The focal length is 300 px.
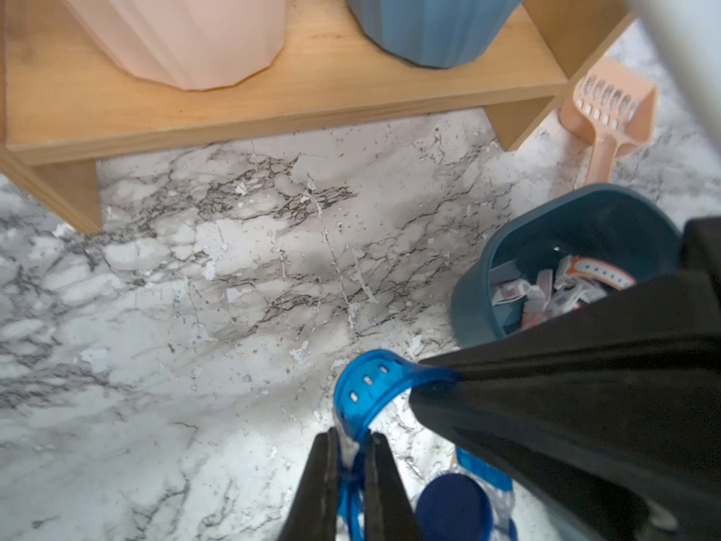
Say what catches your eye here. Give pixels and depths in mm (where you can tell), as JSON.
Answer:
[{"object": "teal box", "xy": [471, 299]}, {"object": "watch", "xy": [370, 379], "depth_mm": 95}]

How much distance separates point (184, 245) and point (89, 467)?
0.436ft

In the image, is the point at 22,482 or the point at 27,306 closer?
the point at 22,482

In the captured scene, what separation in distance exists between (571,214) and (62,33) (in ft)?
1.03

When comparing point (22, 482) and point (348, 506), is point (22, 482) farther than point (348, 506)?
Yes

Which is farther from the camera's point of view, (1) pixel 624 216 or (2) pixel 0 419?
(1) pixel 624 216

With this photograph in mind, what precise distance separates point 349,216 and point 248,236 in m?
0.08

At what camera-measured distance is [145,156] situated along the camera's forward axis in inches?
8.85

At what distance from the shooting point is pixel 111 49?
134 mm

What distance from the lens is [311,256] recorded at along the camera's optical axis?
8.98 inches

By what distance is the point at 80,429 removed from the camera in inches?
6.55

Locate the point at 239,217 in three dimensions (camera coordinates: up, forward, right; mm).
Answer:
(37, 226, -92)

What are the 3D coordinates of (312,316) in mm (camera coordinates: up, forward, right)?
(-31, 214, -34)

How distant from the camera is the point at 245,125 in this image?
166 mm

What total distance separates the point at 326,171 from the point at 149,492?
0.23m

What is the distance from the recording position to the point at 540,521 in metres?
0.20

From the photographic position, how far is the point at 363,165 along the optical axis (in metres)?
0.26

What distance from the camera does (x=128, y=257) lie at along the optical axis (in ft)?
0.66
